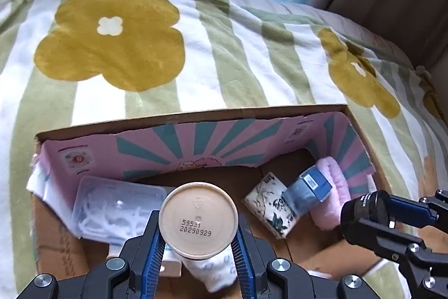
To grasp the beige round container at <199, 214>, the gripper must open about 34 mm.
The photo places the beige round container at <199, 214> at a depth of 104 mm.
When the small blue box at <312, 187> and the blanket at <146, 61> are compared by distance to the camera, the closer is the small blue box.
